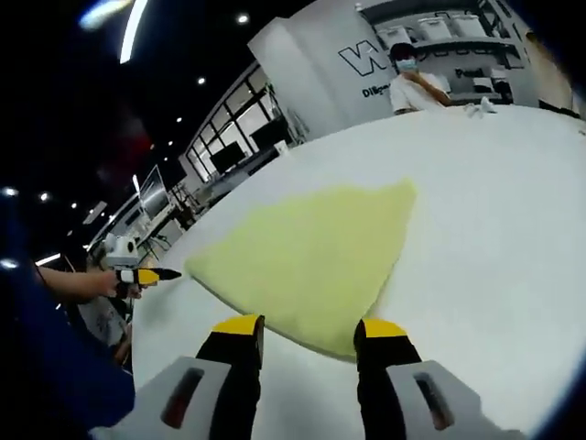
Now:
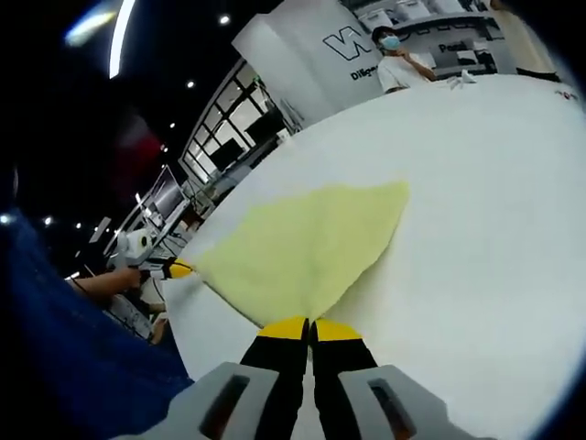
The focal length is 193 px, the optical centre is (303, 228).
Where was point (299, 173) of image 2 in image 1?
[279, 201]
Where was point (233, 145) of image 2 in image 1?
[236, 149]
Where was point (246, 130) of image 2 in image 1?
[252, 135]
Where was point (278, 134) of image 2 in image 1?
[276, 146]
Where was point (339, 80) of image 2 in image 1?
[350, 95]
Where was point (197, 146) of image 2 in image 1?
[202, 144]
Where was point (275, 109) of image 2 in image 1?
[281, 118]
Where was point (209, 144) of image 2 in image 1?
[213, 144]
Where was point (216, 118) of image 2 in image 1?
[224, 119]
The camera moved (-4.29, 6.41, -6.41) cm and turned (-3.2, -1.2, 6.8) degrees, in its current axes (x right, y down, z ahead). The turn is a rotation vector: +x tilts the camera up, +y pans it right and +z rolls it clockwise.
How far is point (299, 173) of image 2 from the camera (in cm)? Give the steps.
In image 1: (279, 201)
Lens distortion: small
Corrected for the turn = (279, 201) rotated by (3.2, 1.2, -6.8) degrees = (279, 193)
Disparity in x = 279 - 299 = -20 px
Pixels from centre = 279 - 303 = -24 px
Depth = (focal length * move right - pixels from centre * move ahead) / disparity = (193 * (-4.29) - (-24) * (-6.41)) / (-20) = (-827.97 - 153.84) / (-20) = -981.81 / (-20) = 49.1 cm
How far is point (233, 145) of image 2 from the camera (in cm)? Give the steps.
In image 1: (236, 149)
Lens distortion: too large to triangulate
Depth by eye: about 287.1 cm
